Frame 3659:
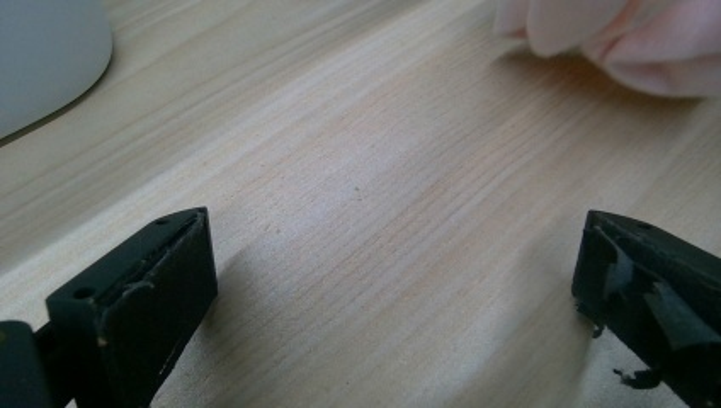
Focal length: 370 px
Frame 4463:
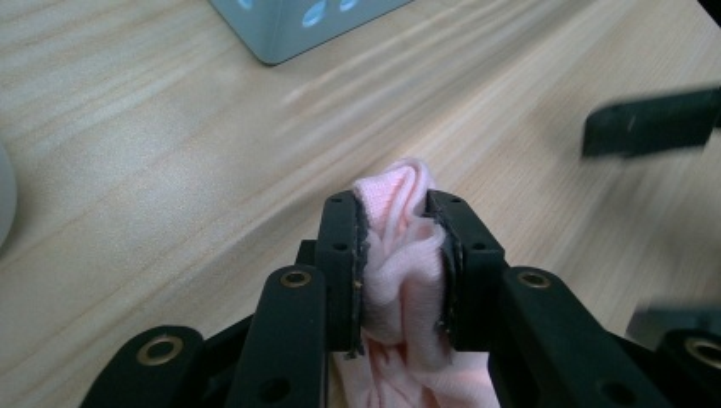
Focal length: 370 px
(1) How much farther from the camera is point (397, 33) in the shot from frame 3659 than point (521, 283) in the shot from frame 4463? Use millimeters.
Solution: 72
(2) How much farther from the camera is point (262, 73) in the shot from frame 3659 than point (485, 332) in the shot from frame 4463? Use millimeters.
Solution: 54
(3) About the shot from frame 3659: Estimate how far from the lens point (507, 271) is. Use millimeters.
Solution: 98
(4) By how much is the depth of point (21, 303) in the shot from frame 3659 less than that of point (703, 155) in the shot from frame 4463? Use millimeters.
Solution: 108
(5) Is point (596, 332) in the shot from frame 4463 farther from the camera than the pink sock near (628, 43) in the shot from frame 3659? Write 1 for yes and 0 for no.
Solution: 0
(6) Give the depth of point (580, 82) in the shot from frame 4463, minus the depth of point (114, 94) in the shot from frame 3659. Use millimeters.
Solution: 58
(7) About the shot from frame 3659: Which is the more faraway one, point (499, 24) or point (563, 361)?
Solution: point (499, 24)
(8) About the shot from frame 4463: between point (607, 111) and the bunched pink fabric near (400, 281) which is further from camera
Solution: point (607, 111)
